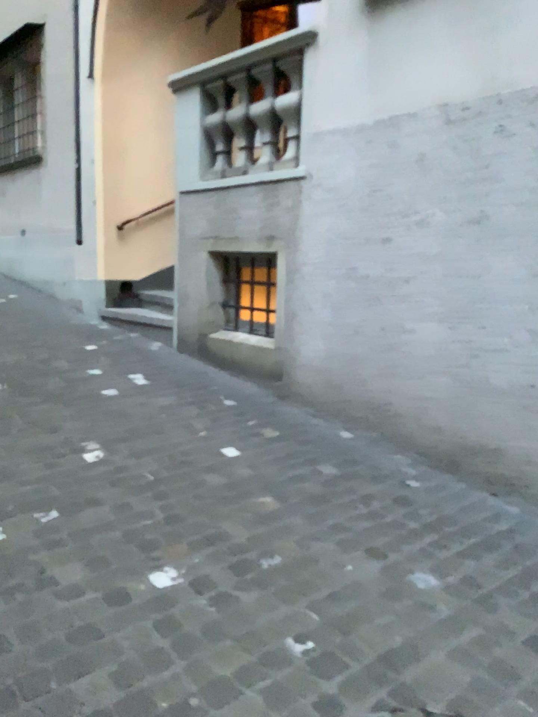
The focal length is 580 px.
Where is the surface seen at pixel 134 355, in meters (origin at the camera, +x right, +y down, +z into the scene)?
(-1.13, 0.04, 4.94)

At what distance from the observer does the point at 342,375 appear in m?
3.81

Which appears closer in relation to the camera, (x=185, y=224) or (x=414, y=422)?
(x=414, y=422)

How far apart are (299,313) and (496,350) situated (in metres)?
1.42

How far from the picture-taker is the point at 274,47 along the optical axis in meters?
4.05

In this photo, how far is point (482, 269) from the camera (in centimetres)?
305

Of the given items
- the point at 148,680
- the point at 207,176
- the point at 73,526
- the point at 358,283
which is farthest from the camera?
the point at 207,176

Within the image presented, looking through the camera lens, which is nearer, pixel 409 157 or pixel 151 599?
pixel 151 599

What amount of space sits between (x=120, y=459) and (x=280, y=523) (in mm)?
969

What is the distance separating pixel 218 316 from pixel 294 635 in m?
3.27

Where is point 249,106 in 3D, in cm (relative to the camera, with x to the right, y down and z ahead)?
(-14, -183, 437)

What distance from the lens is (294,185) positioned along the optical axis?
4.01 metres

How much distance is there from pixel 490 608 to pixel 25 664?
1603mm

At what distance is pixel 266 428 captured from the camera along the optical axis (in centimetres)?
368

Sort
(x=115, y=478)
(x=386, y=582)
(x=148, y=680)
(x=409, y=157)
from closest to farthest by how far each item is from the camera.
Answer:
(x=148, y=680)
(x=386, y=582)
(x=115, y=478)
(x=409, y=157)

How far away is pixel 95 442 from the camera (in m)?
3.24

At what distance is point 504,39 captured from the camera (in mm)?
2865

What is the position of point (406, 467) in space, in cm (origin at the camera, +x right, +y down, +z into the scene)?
(78, 66, 331)

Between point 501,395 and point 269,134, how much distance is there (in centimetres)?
248

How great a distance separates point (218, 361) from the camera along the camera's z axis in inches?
188

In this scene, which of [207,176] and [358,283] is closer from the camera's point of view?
[358,283]

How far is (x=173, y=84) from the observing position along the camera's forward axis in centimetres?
484

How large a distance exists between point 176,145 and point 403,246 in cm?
249
